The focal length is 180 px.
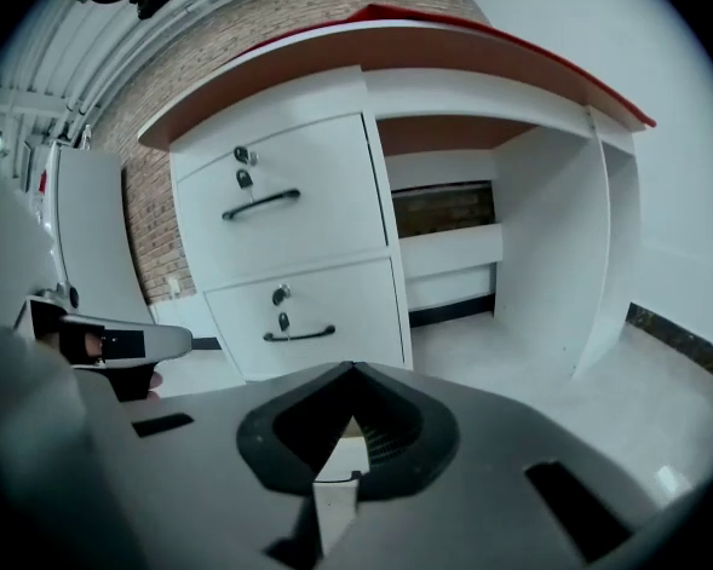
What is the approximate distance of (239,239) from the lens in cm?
21.8

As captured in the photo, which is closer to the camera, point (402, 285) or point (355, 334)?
point (402, 285)

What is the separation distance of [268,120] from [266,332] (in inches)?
11.82

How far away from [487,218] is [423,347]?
65.5 centimetres

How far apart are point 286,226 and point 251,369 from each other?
0.859ft

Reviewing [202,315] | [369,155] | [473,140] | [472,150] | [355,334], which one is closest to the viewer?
[369,155]

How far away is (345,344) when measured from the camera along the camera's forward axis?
264mm

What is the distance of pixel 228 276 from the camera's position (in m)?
0.236

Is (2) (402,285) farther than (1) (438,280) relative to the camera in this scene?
No

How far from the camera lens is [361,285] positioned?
23.4 cm

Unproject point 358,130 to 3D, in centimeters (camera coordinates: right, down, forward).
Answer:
(0.3, -18.3, 17.5)

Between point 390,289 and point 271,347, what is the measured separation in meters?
0.207

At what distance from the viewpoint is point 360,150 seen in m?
0.183

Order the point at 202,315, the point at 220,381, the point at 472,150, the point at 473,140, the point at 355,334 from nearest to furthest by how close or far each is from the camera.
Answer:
1. the point at 355,334
2. the point at 473,140
3. the point at 472,150
4. the point at 220,381
5. the point at 202,315

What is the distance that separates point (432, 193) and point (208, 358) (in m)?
1.460

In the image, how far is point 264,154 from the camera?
18.3cm

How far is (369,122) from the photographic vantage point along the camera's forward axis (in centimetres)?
17.1

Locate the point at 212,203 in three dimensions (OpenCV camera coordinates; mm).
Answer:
(-203, -112, 202)

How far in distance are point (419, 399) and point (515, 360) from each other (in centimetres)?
70.8

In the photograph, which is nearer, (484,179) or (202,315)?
(484,179)

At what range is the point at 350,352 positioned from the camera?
0.268 metres

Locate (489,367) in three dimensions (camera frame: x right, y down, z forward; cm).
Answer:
(44.5, 28.1, 51.1)

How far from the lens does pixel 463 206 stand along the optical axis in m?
0.706
